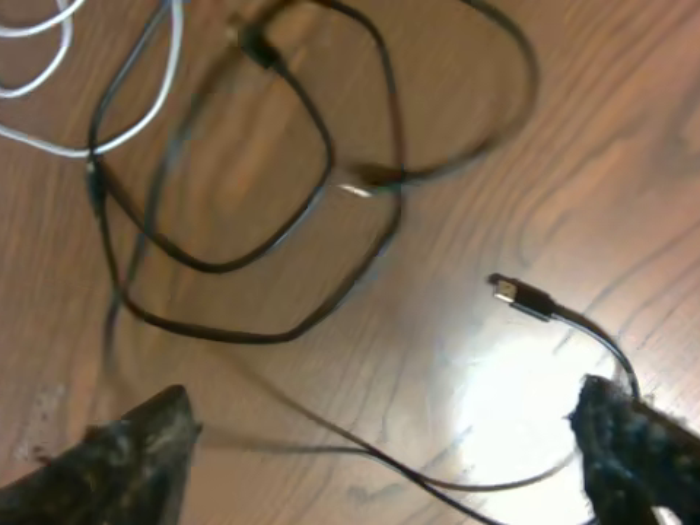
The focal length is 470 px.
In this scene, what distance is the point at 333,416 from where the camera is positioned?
34.5 cm

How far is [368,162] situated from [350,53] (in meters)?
0.066

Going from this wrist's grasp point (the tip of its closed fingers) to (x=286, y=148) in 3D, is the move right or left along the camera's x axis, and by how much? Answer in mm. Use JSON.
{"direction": "left", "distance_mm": 45}

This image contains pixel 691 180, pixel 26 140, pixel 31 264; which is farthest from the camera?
pixel 31 264

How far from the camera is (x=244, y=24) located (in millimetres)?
291

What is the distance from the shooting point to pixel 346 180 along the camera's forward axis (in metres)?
0.304

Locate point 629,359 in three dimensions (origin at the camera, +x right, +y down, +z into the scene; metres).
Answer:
(0.187, 0.065, 0.306)

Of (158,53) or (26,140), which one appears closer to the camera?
(158,53)

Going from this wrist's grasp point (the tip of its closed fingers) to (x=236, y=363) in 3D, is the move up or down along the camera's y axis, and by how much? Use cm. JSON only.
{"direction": "down", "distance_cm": 3.9}

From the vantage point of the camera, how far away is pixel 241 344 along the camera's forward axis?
341 millimetres

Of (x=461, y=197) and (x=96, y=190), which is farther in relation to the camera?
(x=96, y=190)

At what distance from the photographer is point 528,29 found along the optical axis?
0.270 metres

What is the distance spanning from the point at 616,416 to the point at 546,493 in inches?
12.41

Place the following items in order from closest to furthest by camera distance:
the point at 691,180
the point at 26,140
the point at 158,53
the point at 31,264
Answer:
the point at 691,180 < the point at 158,53 < the point at 26,140 < the point at 31,264

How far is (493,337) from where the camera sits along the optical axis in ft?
1.034

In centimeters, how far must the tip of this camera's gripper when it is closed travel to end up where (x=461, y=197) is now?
22.6

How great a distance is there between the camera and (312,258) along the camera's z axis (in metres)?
0.320

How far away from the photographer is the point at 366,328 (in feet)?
1.070

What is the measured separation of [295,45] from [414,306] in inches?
7.16

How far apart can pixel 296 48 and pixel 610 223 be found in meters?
0.223

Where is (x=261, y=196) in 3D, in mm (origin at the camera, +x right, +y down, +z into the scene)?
(-57, -44, 314)

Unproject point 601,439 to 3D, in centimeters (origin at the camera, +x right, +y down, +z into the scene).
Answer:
(4.4, 3.1, 8.1)

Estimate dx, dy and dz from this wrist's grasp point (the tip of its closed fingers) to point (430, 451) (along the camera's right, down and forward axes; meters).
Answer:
(0.055, 0.103, 0.247)

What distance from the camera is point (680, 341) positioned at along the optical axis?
29.9 centimetres

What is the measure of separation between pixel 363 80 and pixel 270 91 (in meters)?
0.059

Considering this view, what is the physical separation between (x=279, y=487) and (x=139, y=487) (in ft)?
1.049

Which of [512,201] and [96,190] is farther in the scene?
[96,190]
